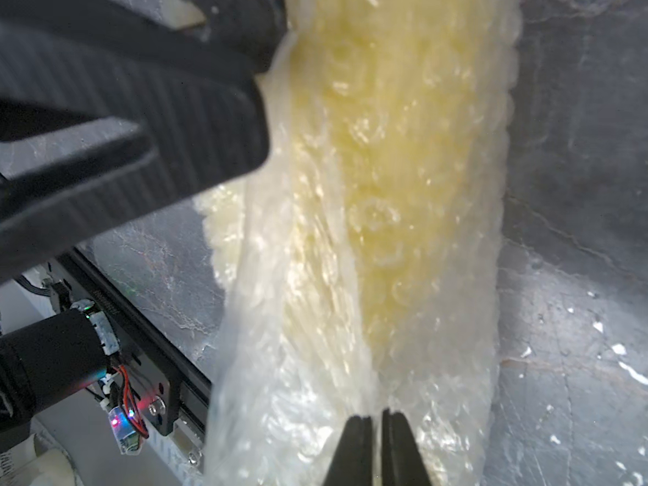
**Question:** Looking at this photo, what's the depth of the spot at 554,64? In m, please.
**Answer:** The camera is 0.104 metres from the spot at 554,64.

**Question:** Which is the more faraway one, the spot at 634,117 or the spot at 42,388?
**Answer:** That would be the spot at 42,388.

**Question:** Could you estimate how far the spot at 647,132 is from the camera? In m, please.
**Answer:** Close to 0.094 metres.

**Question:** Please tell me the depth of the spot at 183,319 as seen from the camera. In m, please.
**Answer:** The camera is 0.293 metres from the spot at 183,319.

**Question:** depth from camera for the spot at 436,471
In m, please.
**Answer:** I'd estimate 0.141 metres.

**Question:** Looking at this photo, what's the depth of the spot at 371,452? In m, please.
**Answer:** Depth: 0.081 metres.

